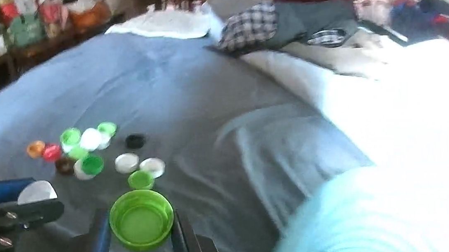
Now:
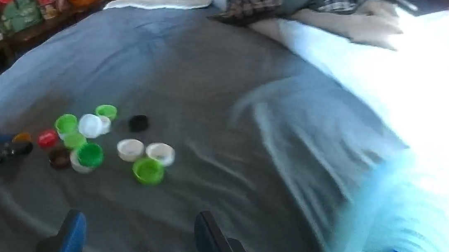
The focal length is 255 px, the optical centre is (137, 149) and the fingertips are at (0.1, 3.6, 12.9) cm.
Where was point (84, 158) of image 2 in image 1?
[86, 168]
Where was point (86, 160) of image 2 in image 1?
[88, 170]
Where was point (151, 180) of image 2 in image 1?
[143, 188]
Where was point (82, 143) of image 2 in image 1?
[84, 154]
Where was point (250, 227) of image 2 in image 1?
[226, 231]
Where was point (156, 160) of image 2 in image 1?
[148, 173]
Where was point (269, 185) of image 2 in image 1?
[245, 198]
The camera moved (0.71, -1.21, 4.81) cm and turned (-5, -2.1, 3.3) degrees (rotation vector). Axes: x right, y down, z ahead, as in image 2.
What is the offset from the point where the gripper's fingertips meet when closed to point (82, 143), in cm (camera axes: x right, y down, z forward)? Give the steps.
In image 1: (84, 154)
Lens distortion: too large to triangulate
Depth ≈ 31.7 cm
Right of the camera = (x - centre x) · depth / focal length = (82 - 137) · 31.7 / 255 = -6.8 cm
Down from the camera = (y - centre y) · depth / focal length = (143 - 149) · 31.7 / 255 = -0.7 cm
From the fingertips = (right, down, depth) - fingertips = (-6.8, -0.7, 31.7) - (0.1, 3.6, 12.9) = (-6.9, -4.3, 18.8) cm
Between the fingers? no
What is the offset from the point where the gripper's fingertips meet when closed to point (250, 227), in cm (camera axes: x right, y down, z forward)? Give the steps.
In image 1: (226, 231)
Lens distortion: too large to triangulate
Depth ≈ 21.7 cm
Right of the camera ≈ 10.8 cm
Down from the camera ≈ 7.5 cm
From the fingertips = (right, down, depth) - fingertips = (10.8, 7.5, 21.7) - (0.1, 3.6, 12.9) = (10.7, 3.9, 8.8) cm
Between the fingers? no
